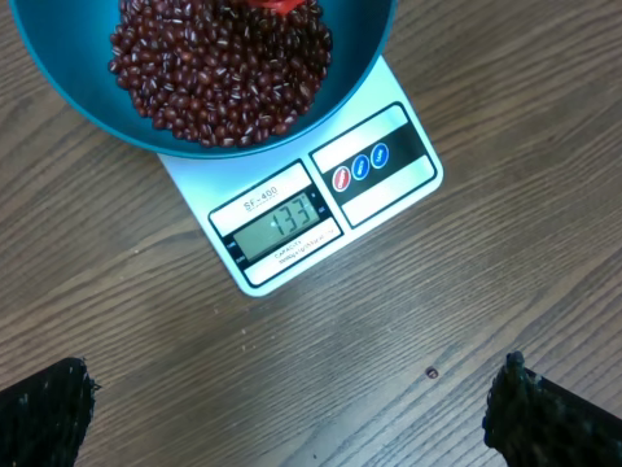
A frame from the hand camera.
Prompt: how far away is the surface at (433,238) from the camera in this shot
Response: 11.5 inches

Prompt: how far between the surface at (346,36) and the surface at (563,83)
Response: 6.9 inches

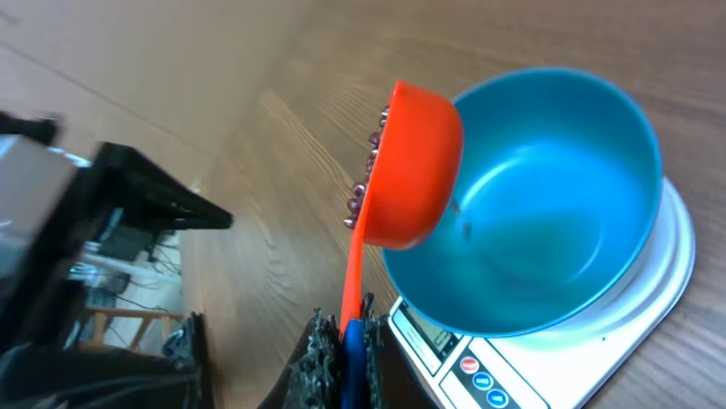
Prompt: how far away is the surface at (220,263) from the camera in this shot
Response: 26.6 inches

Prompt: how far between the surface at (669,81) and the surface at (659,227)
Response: 5.5 inches

